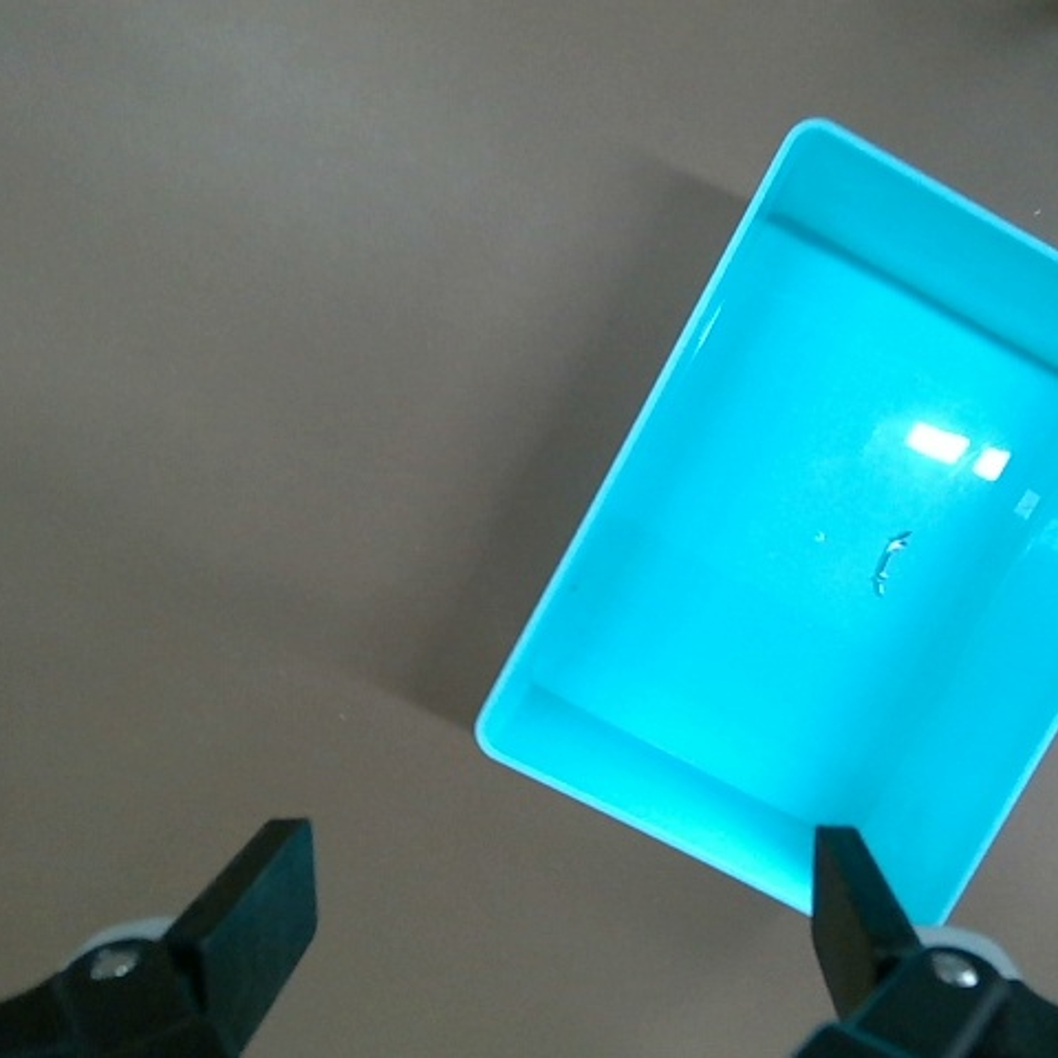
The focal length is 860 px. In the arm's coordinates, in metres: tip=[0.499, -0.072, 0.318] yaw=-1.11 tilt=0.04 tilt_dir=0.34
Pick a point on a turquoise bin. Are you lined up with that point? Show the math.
Turquoise bin: pixel (918, 452)
Spot straight below the gripper: (599, 594)
Offset right in the image ≈ 0.181 m
Offset up in the image ≈ 0.077 m
Image right, in the arm's axes = (cos(yaw), sin(yaw)) = (cos(-1.11), sin(-1.11)) = (0.445, -0.896)
Image up, in the arm's axes = (-sin(yaw), cos(yaw)) = (0.896, 0.445)
Move = offset right × image right + offset up × image up = 0.181 × (0.445, -0.896) + 0.077 × (0.896, 0.445) = (0.150, -0.128) m
Goal = tip + move = (0.499, -0.072) + (0.150, -0.128) = (0.649, -0.200) m
Length of the move = √(0.150² + (-0.128)²) = 0.197 m
Lined up (within 0.02 m)? 0.197 ≥ 0.02, so no
